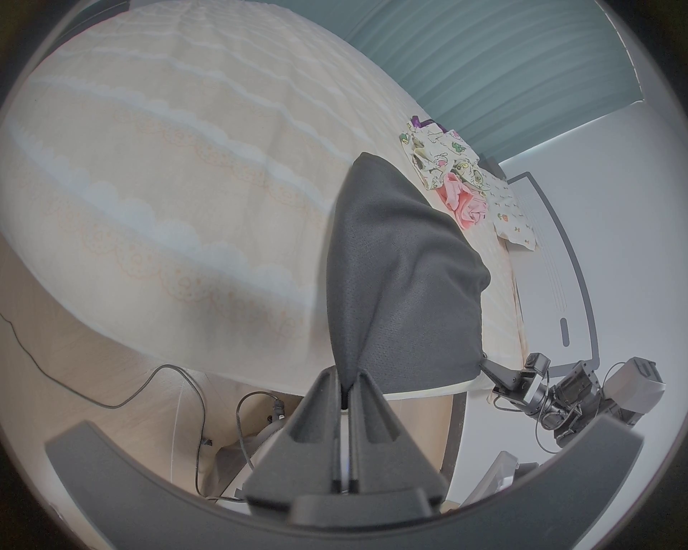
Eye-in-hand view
The spot at (492, 348) or the spot at (500, 320), which one's closer? Tell me briefly.
Going with the spot at (492, 348).
The spot at (449, 159) or the spot at (363, 343), which one's closer? Tell me briefly.
Going with the spot at (363, 343).
The spot at (204, 280) or the spot at (488, 193), which one's closer? Tell me briefly.
Going with the spot at (204, 280).
Give me the depth of the spot at (289, 312). Answer in a sentence.
It's 0.109 m away.
What distance is there between the spot at (449, 159) and the spot at (500, 320)? Tell me briefly.
About 0.505 m apart.
